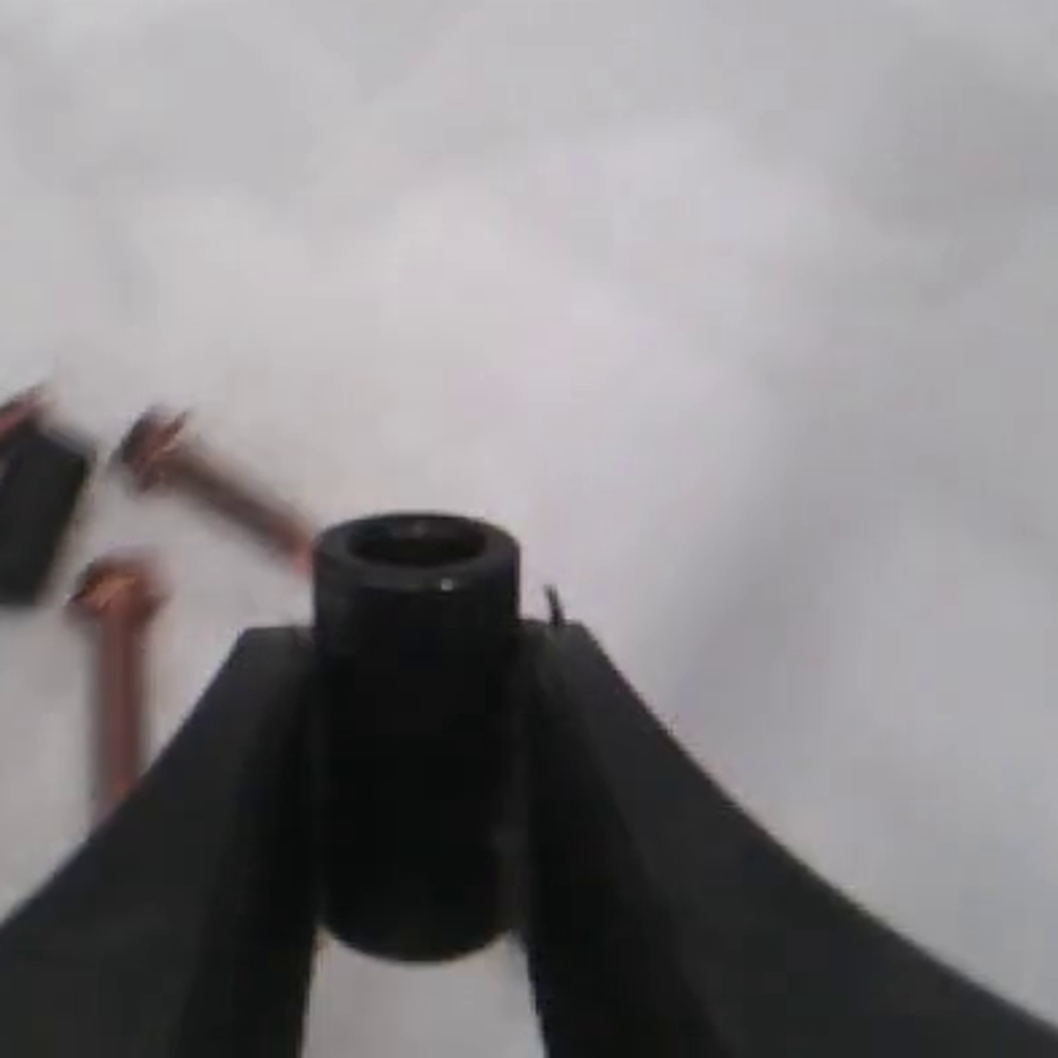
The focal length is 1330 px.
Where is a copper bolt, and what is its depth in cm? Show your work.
Position in the image: (119, 598)
Endpoints: (94, 791), (124, 559)
Apparent size = sqrt((124 - 94)^2 + (791 - 559)^2) = 234 px
Physical size ≈ 5.6 cm
Depth = focal length * physical size / apparent size = 1330 * 5.6 / 234 = 31.8 cm
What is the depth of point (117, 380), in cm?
37.1
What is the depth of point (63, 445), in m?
0.341
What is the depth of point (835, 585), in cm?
39.7
